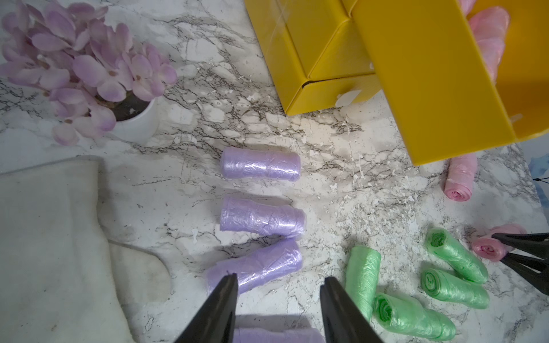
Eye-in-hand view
Distance from the jaw tips to the purple rolls along the approach axis?
~11.0cm.
Are the gripper and the purple rolls aligned to within 4.3cm?
Nope.
